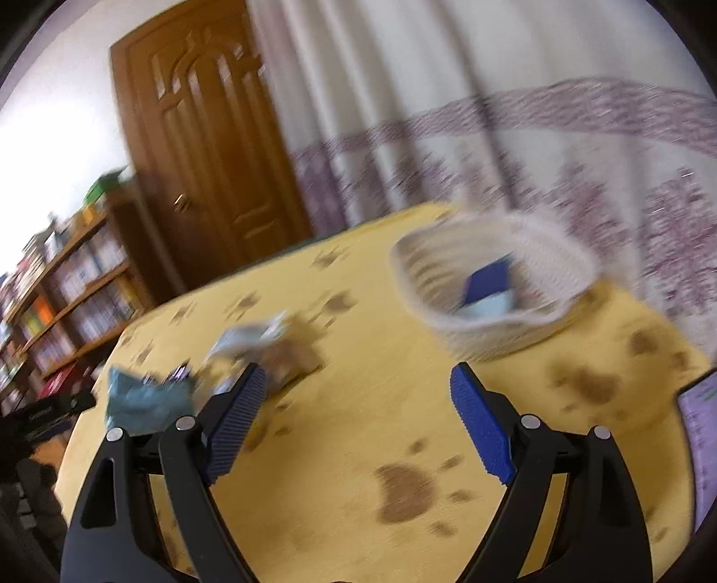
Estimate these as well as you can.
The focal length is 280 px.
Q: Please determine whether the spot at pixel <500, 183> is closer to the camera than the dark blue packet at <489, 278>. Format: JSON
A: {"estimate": false}
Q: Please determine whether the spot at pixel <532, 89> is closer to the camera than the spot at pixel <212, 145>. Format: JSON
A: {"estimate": true}
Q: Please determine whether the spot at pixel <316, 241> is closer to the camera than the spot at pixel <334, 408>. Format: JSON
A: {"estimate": false}
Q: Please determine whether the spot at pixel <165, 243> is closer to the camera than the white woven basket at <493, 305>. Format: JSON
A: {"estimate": false}
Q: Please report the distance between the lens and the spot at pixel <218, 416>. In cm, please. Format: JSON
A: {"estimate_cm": 7.5}
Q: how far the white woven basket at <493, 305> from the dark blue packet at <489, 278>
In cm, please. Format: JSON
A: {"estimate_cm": 4.8}
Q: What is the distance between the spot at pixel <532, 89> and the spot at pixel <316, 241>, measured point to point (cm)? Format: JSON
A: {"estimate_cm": 47.9}
